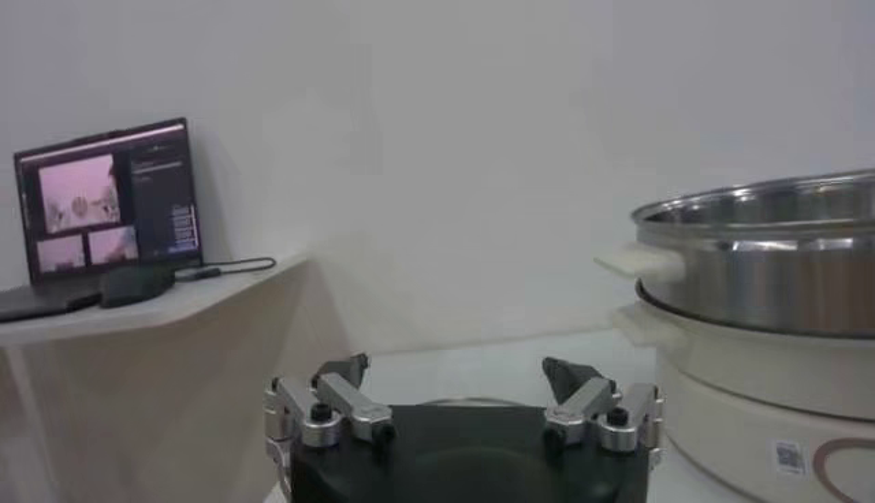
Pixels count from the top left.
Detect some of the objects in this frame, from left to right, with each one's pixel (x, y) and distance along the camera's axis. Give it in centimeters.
1. black laptop: [92, 205]; 80.9 cm
2. stainless steel steamer pot: [784, 256]; 29.1 cm

